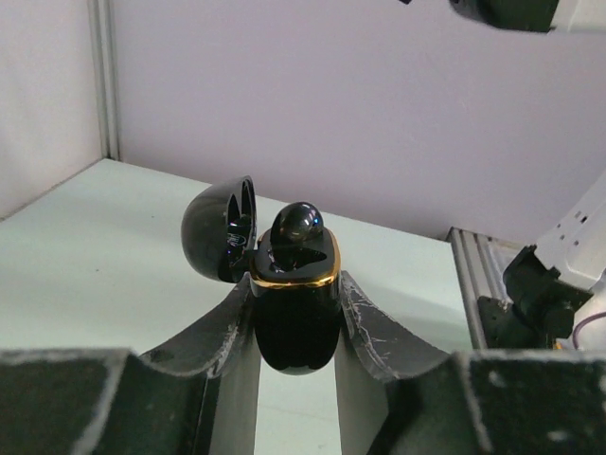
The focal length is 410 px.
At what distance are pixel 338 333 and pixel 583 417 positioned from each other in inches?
2.40

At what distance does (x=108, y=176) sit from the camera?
767mm

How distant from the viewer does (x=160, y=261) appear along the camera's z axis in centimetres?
59.2

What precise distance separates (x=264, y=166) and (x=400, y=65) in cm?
31.6

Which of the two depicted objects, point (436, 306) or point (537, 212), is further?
point (537, 212)

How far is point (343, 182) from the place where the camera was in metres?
0.811

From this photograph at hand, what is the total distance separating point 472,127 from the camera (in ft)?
2.345

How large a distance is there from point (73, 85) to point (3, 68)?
0.477 feet

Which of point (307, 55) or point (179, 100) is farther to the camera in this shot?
point (179, 100)

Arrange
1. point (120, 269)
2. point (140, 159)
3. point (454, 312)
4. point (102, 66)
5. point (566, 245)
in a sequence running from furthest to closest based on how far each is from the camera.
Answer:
point (140, 159) > point (102, 66) > point (454, 312) > point (120, 269) > point (566, 245)

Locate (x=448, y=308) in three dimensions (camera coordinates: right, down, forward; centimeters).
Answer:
(22.0, 12.3, 61.5)

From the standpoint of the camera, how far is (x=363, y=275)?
25.47 inches

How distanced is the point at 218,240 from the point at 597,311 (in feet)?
2.561

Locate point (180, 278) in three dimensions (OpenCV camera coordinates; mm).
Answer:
(-171, 71, 569)

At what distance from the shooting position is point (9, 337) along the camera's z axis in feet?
1.458

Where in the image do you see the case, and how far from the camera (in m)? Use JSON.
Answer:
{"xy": [294, 318], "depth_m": 0.102}

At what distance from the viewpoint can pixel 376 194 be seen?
81.3 centimetres

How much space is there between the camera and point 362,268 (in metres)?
0.662
